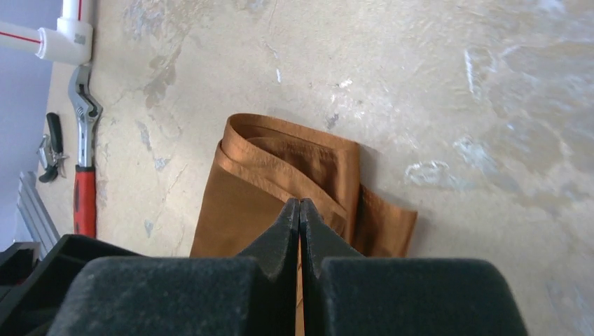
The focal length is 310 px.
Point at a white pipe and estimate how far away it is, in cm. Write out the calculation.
Location: (19, 38)
Edge pixels: (16, 48), (22, 26)
Apparent size = sqrt((22 - 16)^2 + (48 - 26)^2) = 23 px
True size: about 2.3 cm
Distance from the camera = focal length * true size / apparent size = 310 * 2.3 / 23 = 31.0 cm
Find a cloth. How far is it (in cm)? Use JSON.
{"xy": [281, 161], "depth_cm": 17.1}
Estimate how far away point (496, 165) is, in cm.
13.4
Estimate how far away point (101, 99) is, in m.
0.359
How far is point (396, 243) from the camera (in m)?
0.154
